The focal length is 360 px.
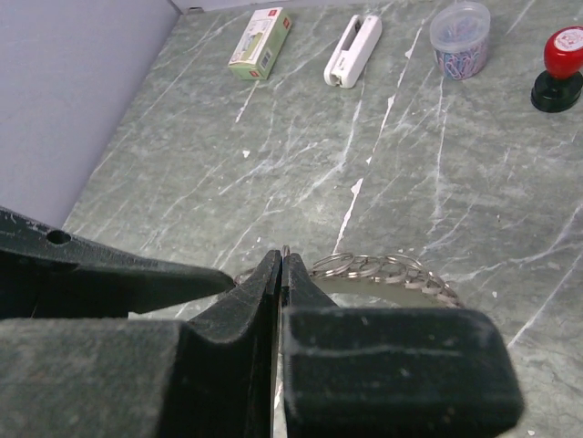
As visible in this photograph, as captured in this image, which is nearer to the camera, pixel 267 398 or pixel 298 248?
pixel 267 398

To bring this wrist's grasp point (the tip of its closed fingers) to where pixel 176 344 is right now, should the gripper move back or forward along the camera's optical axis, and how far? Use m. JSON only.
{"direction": "back", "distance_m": 0.117}

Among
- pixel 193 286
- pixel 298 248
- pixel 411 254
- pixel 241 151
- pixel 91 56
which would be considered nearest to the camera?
pixel 193 286

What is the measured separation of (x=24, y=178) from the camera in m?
0.587

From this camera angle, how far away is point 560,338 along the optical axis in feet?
0.952

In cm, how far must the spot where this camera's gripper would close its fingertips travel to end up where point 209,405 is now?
10.6

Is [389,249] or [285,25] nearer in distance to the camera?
[389,249]

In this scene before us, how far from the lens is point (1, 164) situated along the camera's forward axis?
558 mm

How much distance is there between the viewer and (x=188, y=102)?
23.96 inches

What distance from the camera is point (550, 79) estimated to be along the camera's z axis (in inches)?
13.34

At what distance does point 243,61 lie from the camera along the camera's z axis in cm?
52.8

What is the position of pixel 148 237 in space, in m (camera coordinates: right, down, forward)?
(-0.222, 0.032, 0.531)

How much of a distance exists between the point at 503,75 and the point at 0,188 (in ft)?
2.395

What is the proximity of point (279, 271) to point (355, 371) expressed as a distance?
3.64 inches

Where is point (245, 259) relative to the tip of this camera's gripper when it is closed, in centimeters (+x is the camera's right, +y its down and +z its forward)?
(-6.2, 3.7, 29.6)

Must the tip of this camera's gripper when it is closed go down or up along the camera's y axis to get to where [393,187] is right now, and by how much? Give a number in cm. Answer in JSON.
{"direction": "up", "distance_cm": 4.9}

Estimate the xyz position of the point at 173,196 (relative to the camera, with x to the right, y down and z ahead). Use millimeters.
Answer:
(-189, -30, 541)

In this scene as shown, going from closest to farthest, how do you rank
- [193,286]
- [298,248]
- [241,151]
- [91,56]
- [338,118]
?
[193,286] → [298,248] → [338,118] → [241,151] → [91,56]

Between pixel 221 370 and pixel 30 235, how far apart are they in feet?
0.509

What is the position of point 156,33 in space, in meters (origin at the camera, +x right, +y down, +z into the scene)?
(-0.289, -0.372, 0.723)

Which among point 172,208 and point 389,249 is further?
point 172,208

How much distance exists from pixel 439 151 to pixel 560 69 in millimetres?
125

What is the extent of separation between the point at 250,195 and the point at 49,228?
320 millimetres

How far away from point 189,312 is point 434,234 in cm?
30.7

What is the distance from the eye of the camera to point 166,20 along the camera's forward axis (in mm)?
736

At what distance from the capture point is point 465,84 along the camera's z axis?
40.8 centimetres

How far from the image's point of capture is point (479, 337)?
0.106 feet
